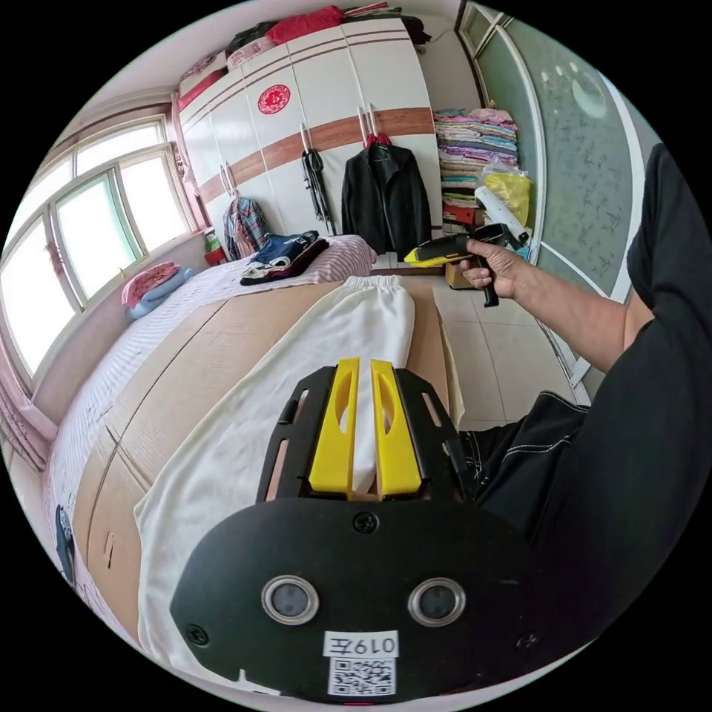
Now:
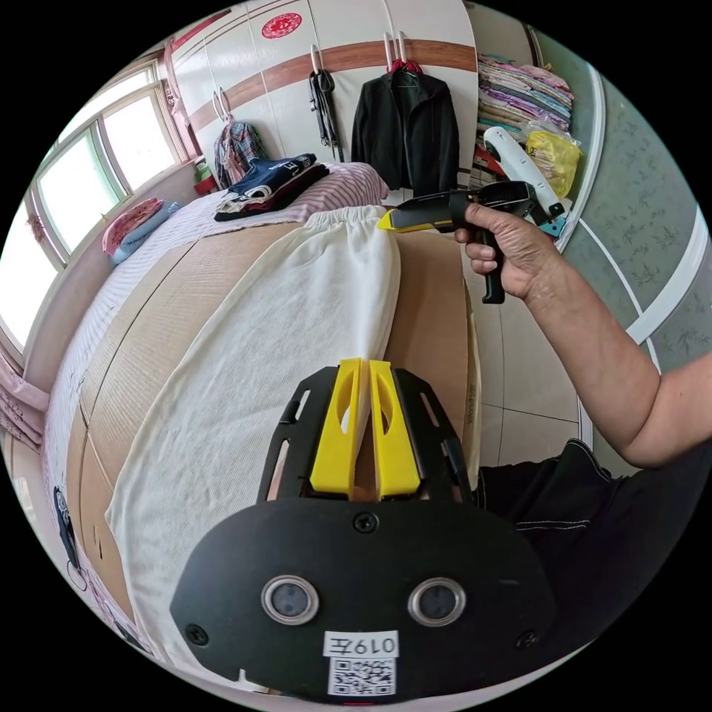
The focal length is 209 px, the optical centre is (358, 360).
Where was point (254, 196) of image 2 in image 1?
[277, 264]
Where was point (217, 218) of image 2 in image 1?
[242, 282]
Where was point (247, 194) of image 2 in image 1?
[271, 263]
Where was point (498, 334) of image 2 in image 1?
[488, 361]
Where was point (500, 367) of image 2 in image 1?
[496, 388]
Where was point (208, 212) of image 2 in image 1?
[230, 278]
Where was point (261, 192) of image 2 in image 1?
[283, 262]
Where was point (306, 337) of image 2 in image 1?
[339, 347]
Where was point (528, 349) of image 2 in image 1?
[518, 368]
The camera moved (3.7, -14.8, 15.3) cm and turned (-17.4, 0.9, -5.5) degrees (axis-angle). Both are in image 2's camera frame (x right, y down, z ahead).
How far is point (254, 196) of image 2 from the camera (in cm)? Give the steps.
Match in image 1: (277, 264)
Lens distortion: too large to triangulate
Depth: about 59.0 cm
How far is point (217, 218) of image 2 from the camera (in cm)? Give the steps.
Match in image 1: (242, 282)
Lens distortion: too large to triangulate
Depth: about 73.6 cm
